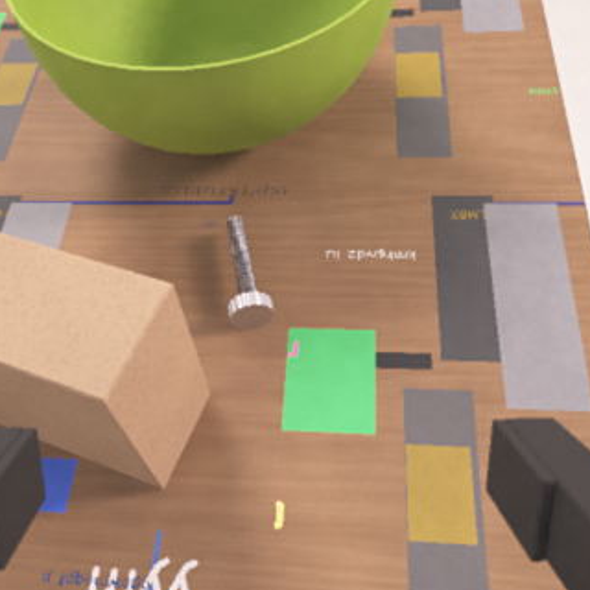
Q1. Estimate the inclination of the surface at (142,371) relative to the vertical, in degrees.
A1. 0

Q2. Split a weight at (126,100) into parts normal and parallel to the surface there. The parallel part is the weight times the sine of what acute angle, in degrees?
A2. 84

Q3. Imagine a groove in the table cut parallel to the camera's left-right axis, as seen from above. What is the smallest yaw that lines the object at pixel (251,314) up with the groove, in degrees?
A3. 79

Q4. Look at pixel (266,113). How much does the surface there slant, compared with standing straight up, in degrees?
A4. 15

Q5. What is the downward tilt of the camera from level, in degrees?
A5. 55

